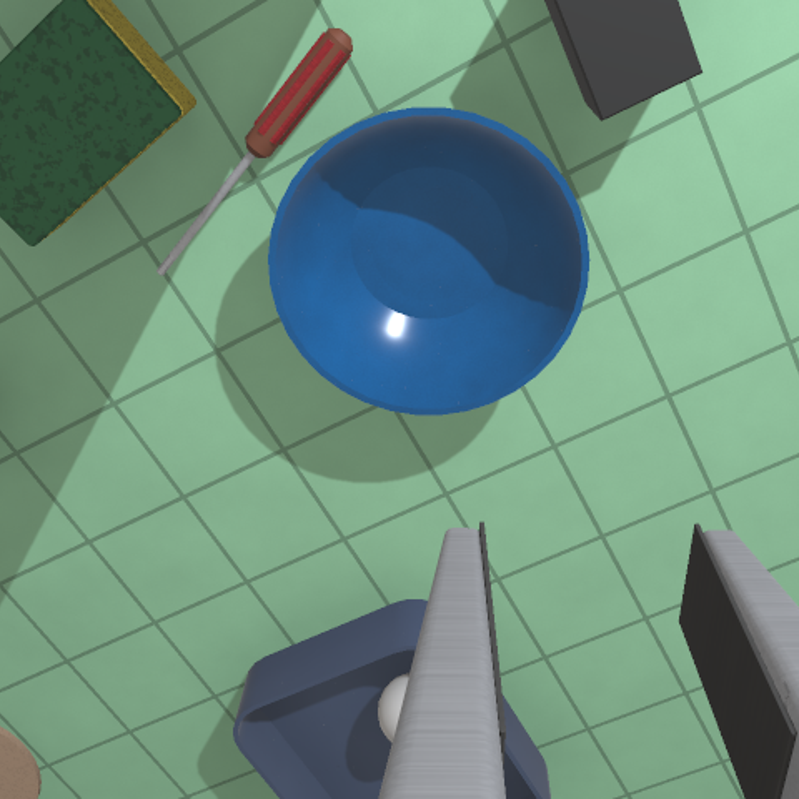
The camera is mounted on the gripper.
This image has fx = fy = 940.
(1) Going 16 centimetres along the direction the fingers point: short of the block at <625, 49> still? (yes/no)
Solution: yes
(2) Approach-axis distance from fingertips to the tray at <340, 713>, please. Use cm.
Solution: approx. 29.4 centimetres
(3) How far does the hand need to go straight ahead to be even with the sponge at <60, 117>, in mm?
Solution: approx. 267 millimetres
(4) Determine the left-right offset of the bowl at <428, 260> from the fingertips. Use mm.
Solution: left by 20 millimetres
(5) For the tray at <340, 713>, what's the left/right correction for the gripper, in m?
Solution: left by 0.069 metres
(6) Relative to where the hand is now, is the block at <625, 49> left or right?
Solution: right
